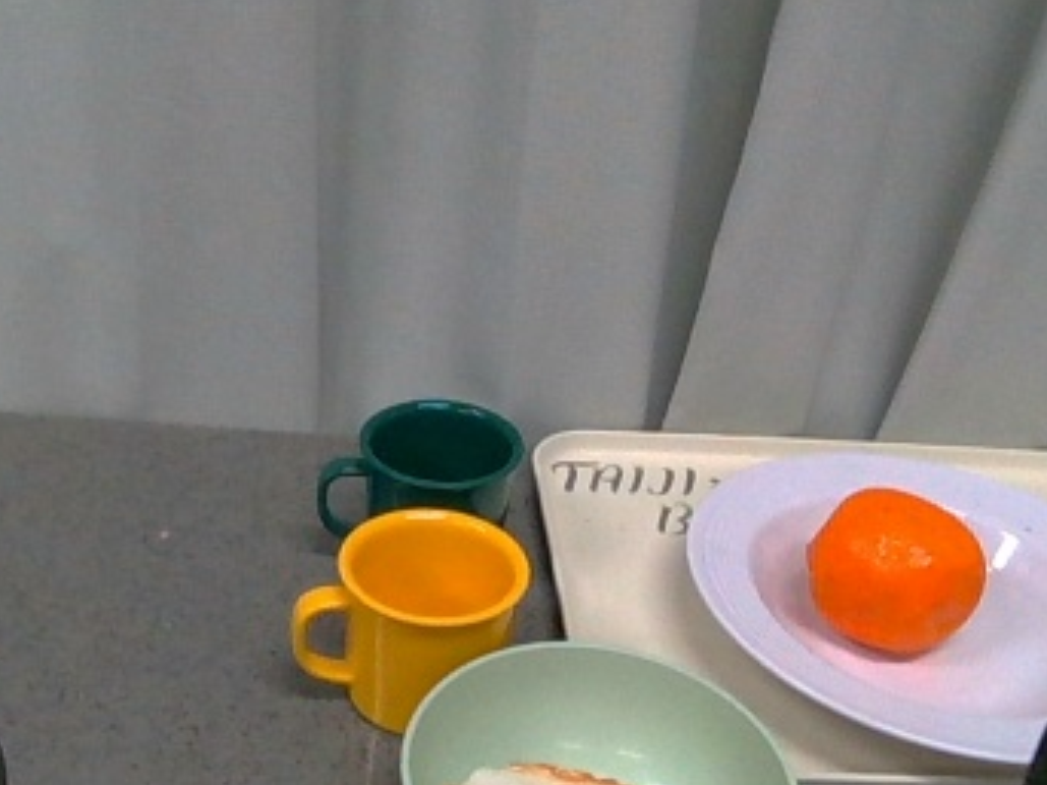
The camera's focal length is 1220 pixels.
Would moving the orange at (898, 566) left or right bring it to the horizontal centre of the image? Left
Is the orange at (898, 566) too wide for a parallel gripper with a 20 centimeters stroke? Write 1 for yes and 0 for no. 0
